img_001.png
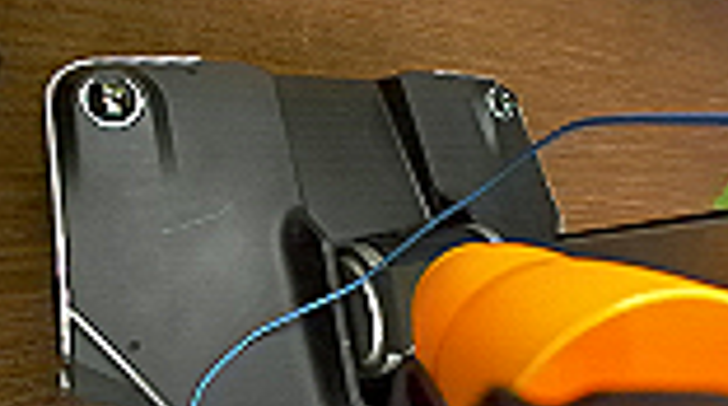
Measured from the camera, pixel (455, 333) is 144 millimeters away.
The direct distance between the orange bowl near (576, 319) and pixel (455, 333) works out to 42 millimeters.
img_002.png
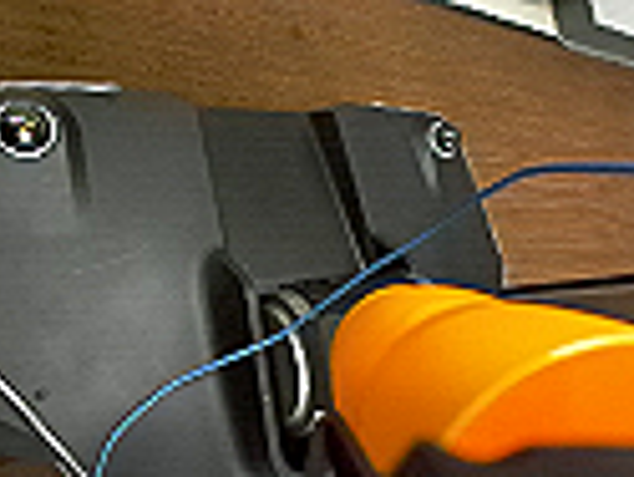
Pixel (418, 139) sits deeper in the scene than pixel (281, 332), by 315 millimeters.
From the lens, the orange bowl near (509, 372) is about 135 millimeters away.
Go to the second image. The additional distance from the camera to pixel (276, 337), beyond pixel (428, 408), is 211 millimeters.
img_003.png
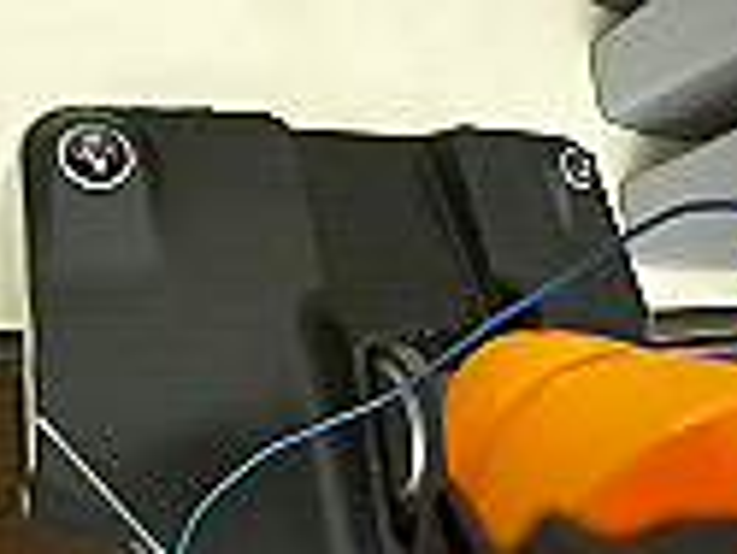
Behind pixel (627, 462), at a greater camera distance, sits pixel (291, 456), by 263 millimeters.
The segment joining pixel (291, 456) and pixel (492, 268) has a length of 287 millimeters.
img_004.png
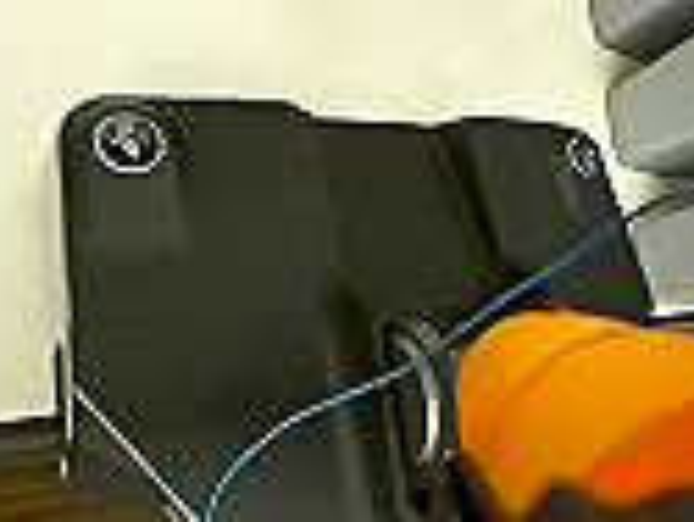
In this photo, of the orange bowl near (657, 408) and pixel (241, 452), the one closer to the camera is the orange bowl near (657, 408).
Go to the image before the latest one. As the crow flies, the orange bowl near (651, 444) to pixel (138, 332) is 361 millimeters.
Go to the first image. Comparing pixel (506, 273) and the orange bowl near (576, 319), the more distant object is pixel (506, 273).
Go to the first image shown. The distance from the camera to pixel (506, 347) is 123 millimeters.
